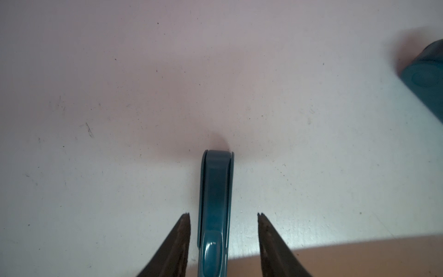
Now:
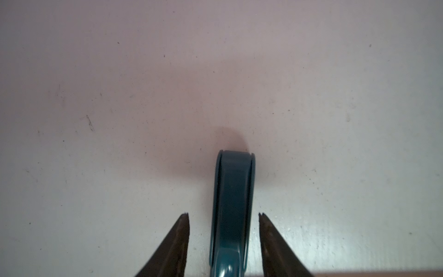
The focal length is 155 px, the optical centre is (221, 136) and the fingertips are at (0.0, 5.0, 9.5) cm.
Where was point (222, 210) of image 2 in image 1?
[207, 199]
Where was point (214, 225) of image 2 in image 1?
[200, 212]
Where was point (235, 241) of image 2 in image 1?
[218, 224]
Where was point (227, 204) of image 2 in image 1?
[211, 194]
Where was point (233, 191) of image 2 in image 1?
[216, 182]
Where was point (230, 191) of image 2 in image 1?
[214, 184]
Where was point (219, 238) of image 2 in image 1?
[205, 222]
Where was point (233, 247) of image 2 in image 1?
[217, 229]
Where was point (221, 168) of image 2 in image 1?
[206, 166]
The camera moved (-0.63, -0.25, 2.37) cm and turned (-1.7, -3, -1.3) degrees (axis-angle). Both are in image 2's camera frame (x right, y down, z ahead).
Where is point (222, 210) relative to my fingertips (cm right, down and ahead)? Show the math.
In image 1: (207, 199)
Lens distortion: small
With the camera's turn undone = (207, 199) rotated by (1.7, 3, 1.3) degrees = (214, 193)
Disparity in y = 193 - 210 = -17 px
Pixels from centre = 193 - 136 = 57 px
Depth = (focal length × move down - pixels from centre × move ahead) / disparity = (155 × (-0.25) - 57 × 2.37) / (-17) = (-38.75 - 135.09) / (-17) = -173.84 / (-17) = 10.2 cm
Right of the camera ≈ 0.1 cm
Down from the camera ≈ 4.6 cm
From the fingertips = (right, down, depth) - fingertips = (0.1, 4.6, 10.2) - (0.0, 5.0, 9.5) = (0.1, -0.4, 0.7) cm
Would closing now pinch that exact spot? maybe
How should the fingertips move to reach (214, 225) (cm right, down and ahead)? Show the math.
In image 1: (200, 212)
Lens distortion: small
With the camera's turn undone = (200, 212) rotated by (1.7, 3, 1.3) degrees = (207, 206)
Disparity in y = 206 - 225 = -19 px
Pixels from centre = 206 - 136 = 70 px
Depth = (focal length × move down - pixels from centre × move ahead) / disparity = (155 × (-0.25) - 70 × 2.37) / (-19) = (-38.75 - 165.9) / (-19) = -204.65 / (-19) = 10.8 cm
Right of the camera ≈ -0.5 cm
Down from the camera ≈ 5.8 cm
From the fingertips = (right, down, depth) - fingertips = (-0.5, 5.8, 10.8) - (0.0, 5.0, 9.5) = (-0.5, 0.8, 1.3) cm
Would closing now pinch that exact spot? maybe
